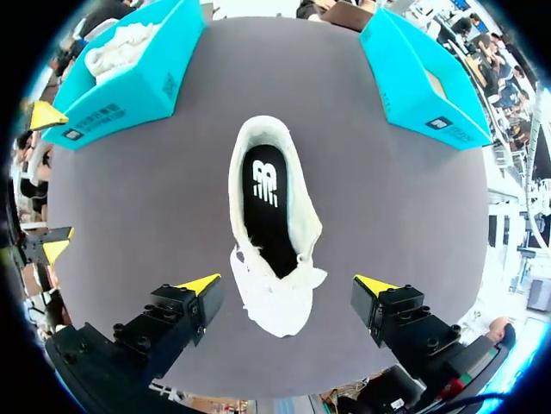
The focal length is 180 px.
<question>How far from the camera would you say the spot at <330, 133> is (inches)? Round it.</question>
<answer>It's 11 in away.</answer>
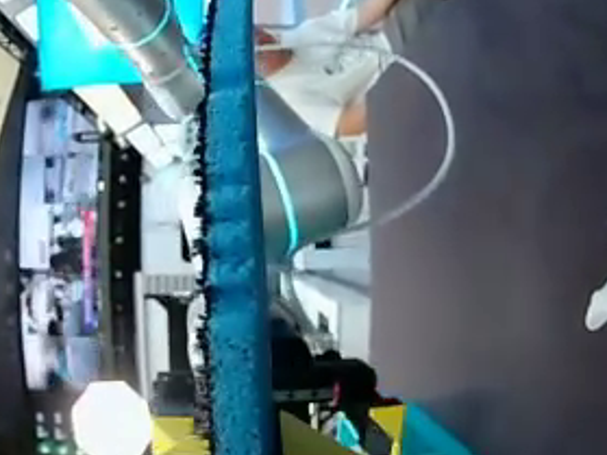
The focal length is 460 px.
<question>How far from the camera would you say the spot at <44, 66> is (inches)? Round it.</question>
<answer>It's 57 in away.</answer>
